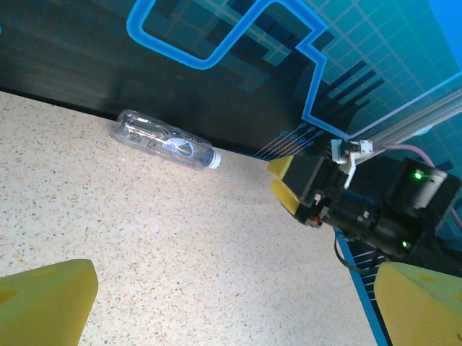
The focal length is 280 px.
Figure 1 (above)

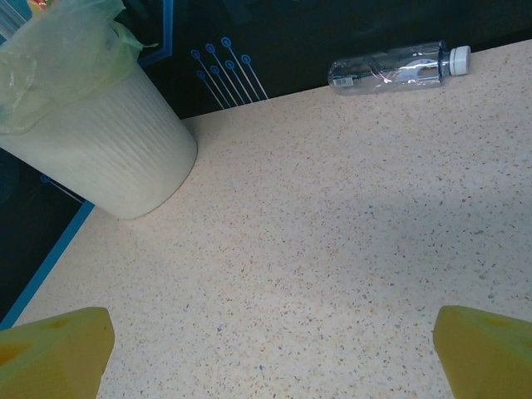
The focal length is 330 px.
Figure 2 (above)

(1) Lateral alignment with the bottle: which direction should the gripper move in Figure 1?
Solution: Left
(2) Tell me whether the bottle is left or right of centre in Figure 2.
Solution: Right
